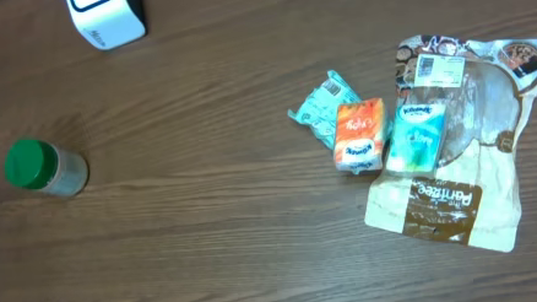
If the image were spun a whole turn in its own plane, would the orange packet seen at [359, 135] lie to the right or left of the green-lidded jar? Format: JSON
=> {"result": "right"}
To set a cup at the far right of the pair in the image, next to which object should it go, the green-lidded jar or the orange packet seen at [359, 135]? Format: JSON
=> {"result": "the orange packet"}
